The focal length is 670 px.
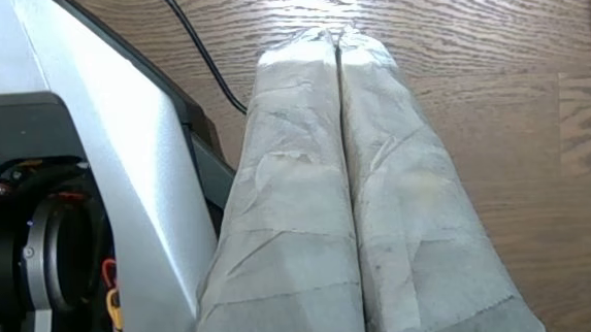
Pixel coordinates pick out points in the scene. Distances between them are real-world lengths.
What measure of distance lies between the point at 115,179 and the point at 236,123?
25.6 centimetres

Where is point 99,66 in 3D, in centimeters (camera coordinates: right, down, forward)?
(-16.6, -8.4, 55.1)

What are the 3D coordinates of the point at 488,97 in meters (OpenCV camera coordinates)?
(0.232, -0.083, 0.796)

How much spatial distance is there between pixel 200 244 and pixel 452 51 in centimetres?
40.0

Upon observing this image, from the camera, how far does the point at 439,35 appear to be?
0.79 metres

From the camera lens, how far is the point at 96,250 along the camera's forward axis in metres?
0.63

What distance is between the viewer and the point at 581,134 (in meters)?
0.80

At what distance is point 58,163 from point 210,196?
13.9 centimetres

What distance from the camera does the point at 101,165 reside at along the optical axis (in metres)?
0.56

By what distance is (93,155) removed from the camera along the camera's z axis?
21.89 inches

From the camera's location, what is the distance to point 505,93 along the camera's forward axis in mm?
795

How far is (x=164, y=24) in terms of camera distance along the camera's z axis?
78.9cm

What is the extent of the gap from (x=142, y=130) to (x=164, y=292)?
0.453 feet

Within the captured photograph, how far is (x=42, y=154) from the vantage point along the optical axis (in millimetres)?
566

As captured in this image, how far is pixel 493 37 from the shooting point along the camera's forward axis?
786mm

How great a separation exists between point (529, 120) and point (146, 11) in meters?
0.48

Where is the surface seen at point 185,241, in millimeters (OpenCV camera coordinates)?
(-94, 64, 573)

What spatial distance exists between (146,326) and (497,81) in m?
0.49

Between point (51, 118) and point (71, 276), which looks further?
point (71, 276)
